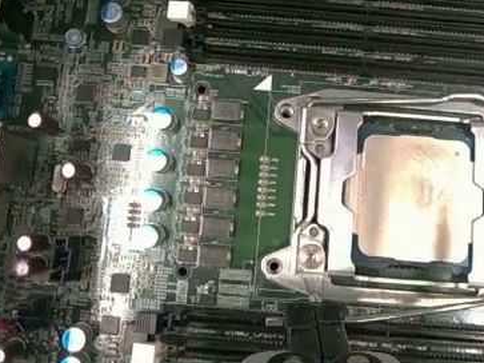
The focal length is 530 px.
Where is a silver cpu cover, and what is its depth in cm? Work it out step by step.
Position in the image: (408, 194)
Endpoints: (404, 304), (410, 98)
Apparent span = √((410 - 404)² + (304 - 98)²) = 206 px
Actual span ≈ 7.4 cm
Depth = focal length × actual span / apparent span = 530 × 7.4 / 206 = 19.0 cm
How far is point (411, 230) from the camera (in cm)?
18.3
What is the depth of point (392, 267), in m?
0.188
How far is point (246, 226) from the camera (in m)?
0.189
